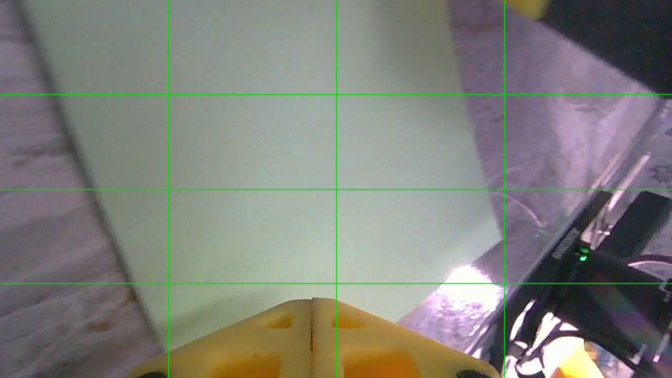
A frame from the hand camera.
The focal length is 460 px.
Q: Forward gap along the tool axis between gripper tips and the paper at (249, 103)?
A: 16 millimetres
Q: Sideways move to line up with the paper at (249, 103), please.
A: Left by 12 millimetres
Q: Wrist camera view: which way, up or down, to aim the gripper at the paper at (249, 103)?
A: Up
